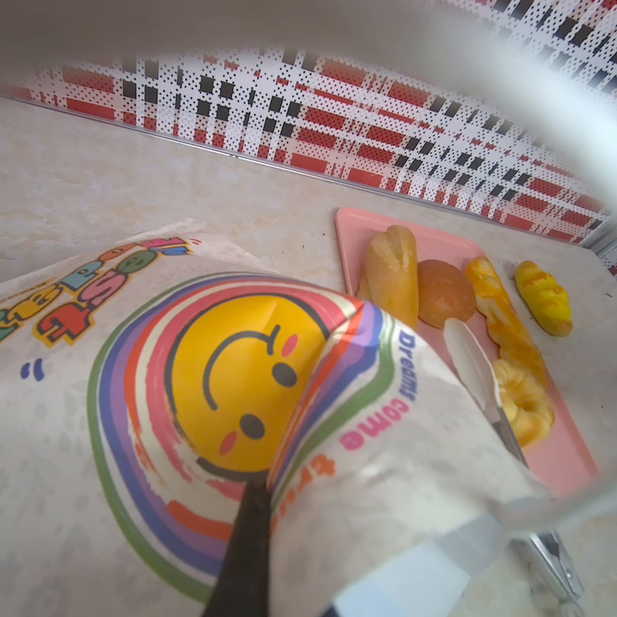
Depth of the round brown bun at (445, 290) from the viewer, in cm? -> Around 43 cm.
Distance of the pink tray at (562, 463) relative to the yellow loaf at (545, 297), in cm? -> Straight line: 24 cm.
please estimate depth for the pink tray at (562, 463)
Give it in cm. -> 38 cm, roughly.
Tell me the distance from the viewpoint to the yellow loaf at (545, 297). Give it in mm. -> Approximately 523 mm.
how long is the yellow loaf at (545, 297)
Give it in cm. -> My estimate is 12 cm.
